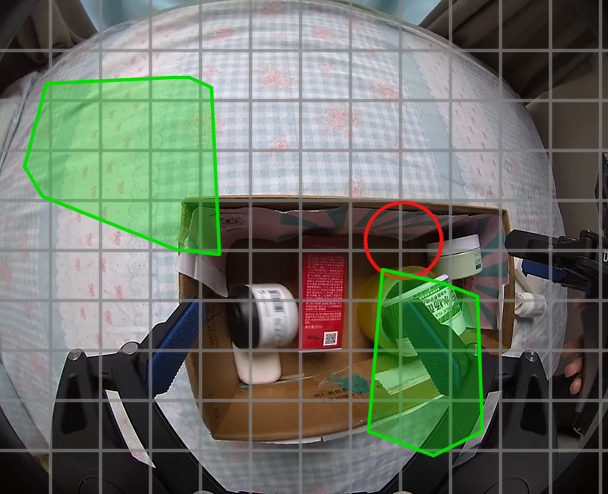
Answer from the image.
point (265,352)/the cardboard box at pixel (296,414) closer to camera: cardboard box at pixel (296,414)
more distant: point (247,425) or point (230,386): point (230,386)
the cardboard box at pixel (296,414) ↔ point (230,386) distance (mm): 67
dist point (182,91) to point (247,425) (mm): 396
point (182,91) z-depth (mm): 250
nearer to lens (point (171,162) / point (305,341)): point (305,341)
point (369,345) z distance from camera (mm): 237
